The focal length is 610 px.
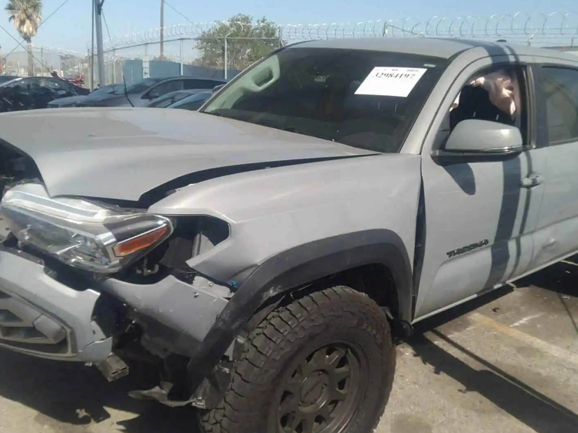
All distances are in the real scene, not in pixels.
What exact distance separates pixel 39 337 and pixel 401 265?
149 cm

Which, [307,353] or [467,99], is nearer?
[307,353]

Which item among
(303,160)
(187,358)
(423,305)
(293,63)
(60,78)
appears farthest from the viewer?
(60,78)

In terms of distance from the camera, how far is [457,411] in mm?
3168

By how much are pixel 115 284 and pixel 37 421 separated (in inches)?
47.9

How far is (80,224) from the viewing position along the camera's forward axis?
6.89ft

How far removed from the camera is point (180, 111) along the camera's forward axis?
12.7ft

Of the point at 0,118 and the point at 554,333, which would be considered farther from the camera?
the point at 554,333

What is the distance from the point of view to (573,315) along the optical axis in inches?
180

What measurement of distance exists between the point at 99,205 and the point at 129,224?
172mm

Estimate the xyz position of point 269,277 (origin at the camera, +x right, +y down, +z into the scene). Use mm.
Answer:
(-68, 213, 2103)

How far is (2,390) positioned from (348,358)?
72.7 inches

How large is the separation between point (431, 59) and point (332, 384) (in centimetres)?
177

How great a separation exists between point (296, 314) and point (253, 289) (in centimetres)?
26

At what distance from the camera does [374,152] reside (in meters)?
2.82

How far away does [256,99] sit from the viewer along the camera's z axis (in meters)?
3.72

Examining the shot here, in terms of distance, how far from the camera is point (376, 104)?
311cm

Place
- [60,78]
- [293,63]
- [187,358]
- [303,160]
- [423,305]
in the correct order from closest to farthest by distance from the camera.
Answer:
[187,358], [303,160], [423,305], [293,63], [60,78]

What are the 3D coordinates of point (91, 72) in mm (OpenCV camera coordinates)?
(-5172, -3772, 16311)

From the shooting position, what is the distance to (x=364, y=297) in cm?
250

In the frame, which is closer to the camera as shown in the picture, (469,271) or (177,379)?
(177,379)

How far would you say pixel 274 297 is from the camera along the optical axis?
2.27 m

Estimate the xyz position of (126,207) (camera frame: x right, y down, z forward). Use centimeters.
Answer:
(-56, -3, 214)
